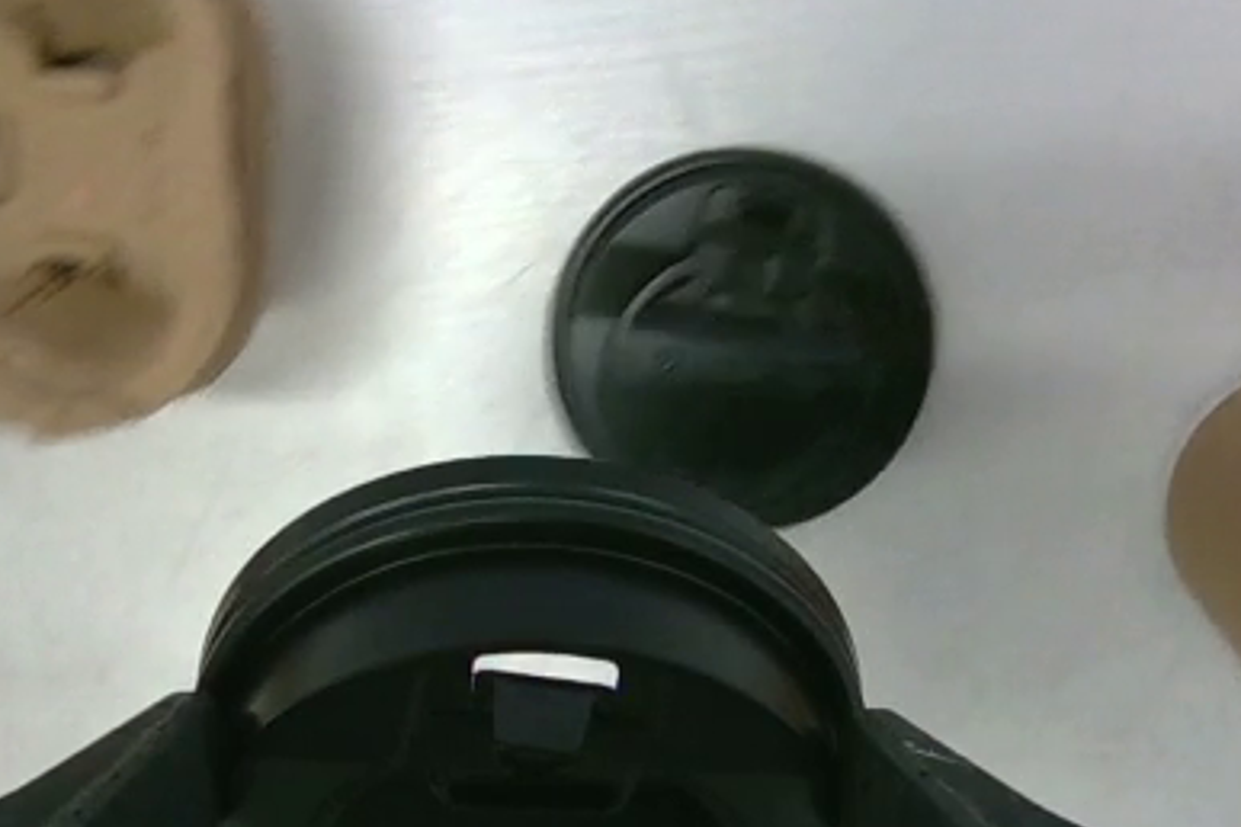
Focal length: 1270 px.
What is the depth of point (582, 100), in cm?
29.2
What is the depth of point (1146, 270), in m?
0.29
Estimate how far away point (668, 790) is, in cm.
14.1
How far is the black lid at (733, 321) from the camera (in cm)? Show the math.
Physical span ~ 8.7 cm
Endpoints: (568, 259), (925, 393)
Apparent span = sqrt((925 - 568)**2 + (393 - 259)**2) = 381 px
Depth = focal length * physical span / apparent span = 1270 * 8.7 / 381 = 29.0 cm
